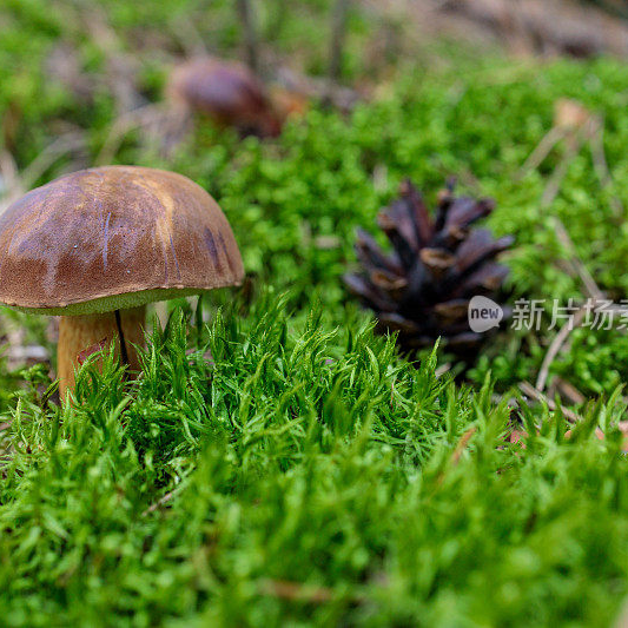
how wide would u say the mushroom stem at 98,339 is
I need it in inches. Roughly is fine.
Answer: I'd say 1 in.
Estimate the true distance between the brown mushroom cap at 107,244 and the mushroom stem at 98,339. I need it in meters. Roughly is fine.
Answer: roughly 0.03 m
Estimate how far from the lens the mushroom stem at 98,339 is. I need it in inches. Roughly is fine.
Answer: The mushroom stem at 98,339 sits about 7 in away.
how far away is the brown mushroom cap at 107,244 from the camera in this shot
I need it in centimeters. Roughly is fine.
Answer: Roughly 16 cm.
